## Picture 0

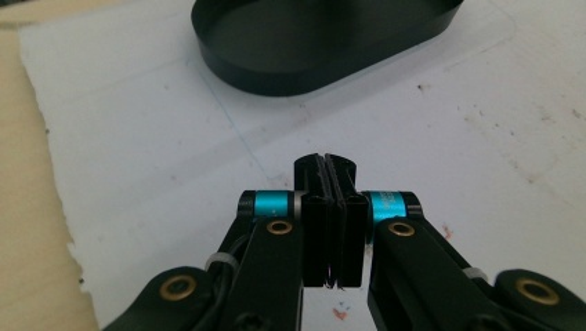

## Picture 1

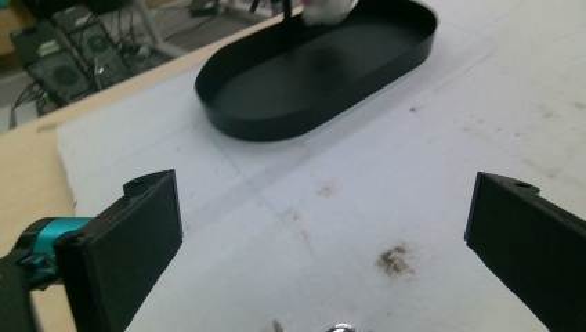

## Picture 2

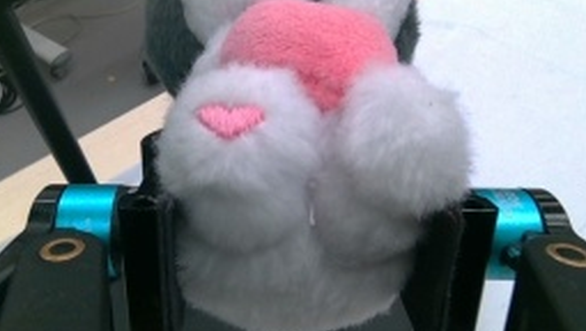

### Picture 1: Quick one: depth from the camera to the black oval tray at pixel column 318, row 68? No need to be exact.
0.35 m

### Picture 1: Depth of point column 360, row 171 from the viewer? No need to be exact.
0.25 m

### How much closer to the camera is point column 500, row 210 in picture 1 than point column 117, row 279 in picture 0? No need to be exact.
0.11 m

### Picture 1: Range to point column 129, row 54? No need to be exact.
1.71 m

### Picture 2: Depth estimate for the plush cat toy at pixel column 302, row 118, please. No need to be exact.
0.08 m

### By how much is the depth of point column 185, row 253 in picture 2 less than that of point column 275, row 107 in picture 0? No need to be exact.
0.18 m

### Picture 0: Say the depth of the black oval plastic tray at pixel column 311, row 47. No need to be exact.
0.30 m

